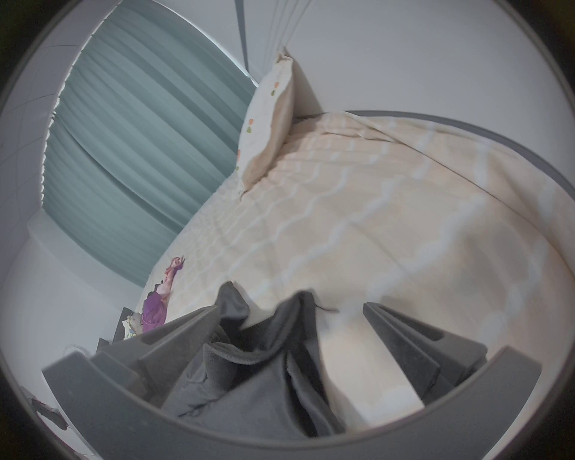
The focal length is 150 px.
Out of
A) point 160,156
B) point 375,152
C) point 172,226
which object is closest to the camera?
point 375,152

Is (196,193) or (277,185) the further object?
(196,193)

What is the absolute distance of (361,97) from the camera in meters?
0.22

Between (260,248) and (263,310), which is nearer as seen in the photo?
(263,310)

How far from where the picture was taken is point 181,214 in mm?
1453

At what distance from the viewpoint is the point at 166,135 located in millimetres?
997

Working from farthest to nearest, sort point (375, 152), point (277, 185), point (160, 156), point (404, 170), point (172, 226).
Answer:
point (172, 226), point (160, 156), point (277, 185), point (375, 152), point (404, 170)

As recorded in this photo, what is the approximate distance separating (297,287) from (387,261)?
9.2 centimetres

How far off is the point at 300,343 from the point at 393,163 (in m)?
0.23

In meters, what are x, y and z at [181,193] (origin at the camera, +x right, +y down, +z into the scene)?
(-1.054, -0.368, 1.334)

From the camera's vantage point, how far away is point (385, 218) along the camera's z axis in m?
0.14

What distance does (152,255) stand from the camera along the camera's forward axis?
62.53 inches

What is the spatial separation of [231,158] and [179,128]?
54.6 cm

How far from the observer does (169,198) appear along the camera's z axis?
52.29 inches

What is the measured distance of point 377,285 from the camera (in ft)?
0.36

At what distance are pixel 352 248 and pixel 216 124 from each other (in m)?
1.47

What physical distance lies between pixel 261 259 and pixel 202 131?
4.620ft

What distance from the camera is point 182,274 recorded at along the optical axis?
0.47m

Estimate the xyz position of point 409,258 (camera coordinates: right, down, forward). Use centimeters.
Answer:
(9.8, 2.3, 10.3)

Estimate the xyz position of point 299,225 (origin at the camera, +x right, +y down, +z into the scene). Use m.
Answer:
(0.018, -0.007, 0.217)

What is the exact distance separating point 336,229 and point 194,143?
1.49m

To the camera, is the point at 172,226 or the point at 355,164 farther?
the point at 172,226

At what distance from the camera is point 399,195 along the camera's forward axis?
0.453 ft
